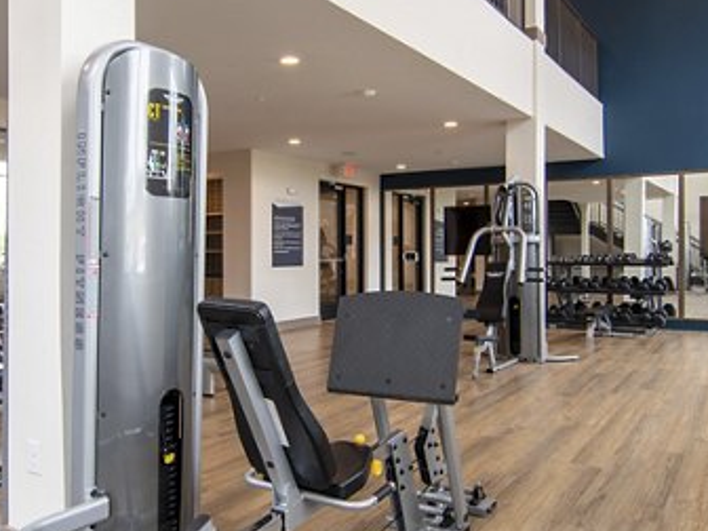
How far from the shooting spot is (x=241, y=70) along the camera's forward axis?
510cm

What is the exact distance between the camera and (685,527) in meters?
2.77

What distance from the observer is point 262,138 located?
26.6ft

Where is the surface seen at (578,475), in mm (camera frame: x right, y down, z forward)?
(1129, 1056, 3390)

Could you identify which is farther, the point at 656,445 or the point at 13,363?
the point at 656,445

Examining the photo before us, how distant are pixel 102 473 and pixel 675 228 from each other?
9731 millimetres

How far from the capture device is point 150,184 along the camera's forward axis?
2071 millimetres

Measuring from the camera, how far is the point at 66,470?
85.5 inches

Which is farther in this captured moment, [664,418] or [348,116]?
[348,116]

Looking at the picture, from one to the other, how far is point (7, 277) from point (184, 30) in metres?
2.38

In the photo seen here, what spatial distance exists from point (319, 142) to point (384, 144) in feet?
2.87

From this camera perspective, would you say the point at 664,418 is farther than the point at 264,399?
Yes

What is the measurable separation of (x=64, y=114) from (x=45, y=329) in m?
0.72

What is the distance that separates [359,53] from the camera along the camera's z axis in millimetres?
4584

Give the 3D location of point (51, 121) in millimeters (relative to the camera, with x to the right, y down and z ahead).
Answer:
(-1010, -482, 2170)

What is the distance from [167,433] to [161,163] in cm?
88

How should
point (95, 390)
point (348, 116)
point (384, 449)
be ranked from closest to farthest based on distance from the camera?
point (95, 390), point (384, 449), point (348, 116)

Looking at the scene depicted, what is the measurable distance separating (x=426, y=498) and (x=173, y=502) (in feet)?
3.67

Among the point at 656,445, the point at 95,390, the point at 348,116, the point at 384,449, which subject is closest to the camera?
the point at 95,390

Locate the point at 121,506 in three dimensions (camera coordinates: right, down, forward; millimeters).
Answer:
(-723, 746, 2044)

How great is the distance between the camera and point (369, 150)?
9268 mm

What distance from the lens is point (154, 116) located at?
2.08 m

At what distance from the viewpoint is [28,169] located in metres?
2.25
